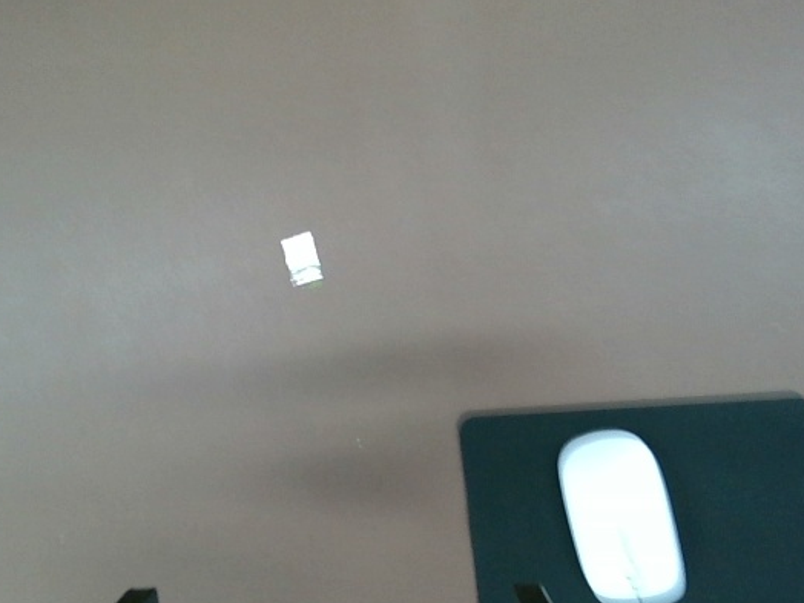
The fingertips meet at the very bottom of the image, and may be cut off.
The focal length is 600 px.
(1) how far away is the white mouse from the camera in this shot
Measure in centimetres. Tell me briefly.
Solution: Maybe 37.6 cm.
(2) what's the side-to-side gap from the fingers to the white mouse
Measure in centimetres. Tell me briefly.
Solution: Just about 16.1 cm to the right.
